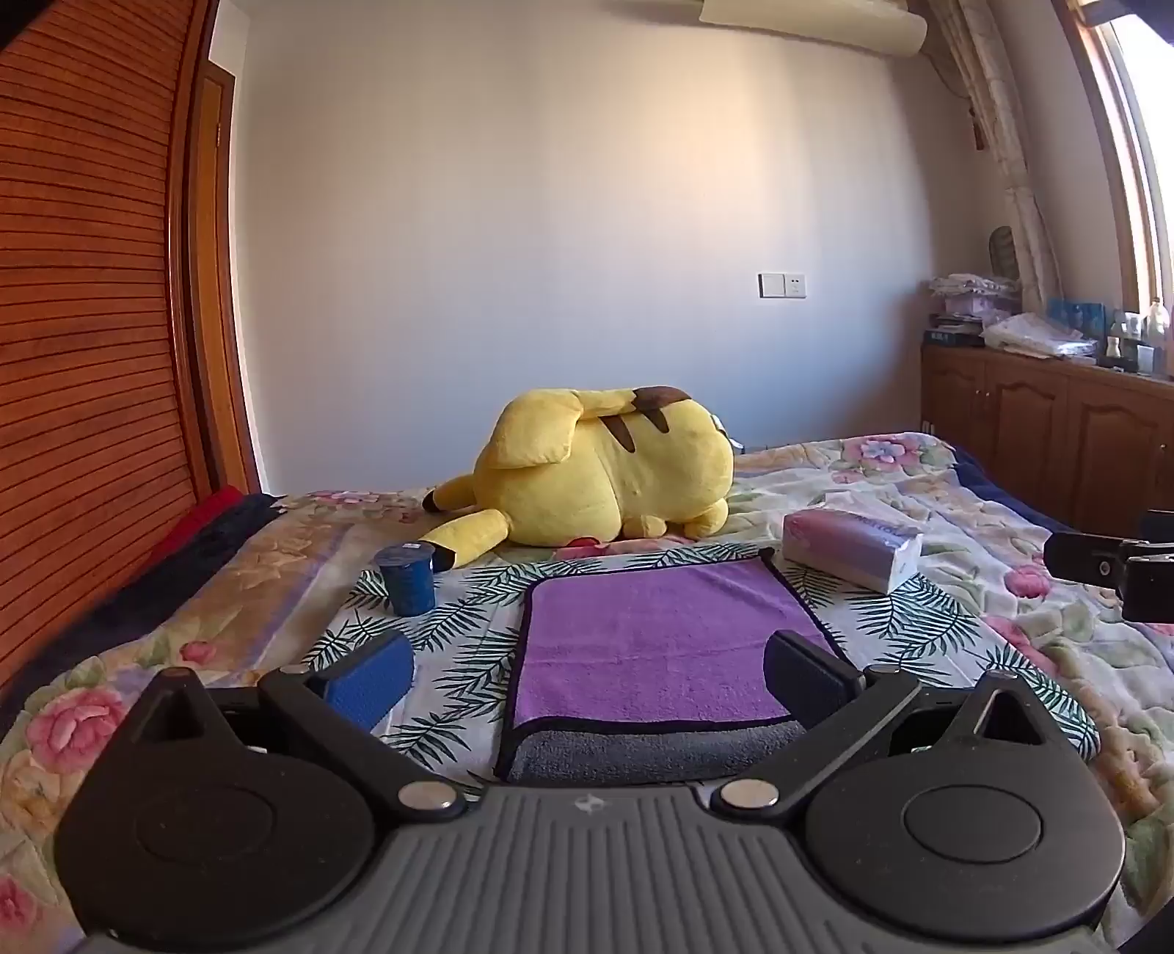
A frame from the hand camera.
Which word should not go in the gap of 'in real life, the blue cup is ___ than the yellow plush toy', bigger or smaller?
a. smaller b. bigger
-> b
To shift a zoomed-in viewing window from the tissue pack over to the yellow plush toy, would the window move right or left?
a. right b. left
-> b
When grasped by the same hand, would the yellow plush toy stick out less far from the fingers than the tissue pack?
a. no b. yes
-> a
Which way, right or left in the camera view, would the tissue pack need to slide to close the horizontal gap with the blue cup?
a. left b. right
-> a
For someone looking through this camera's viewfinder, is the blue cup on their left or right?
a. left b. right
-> a
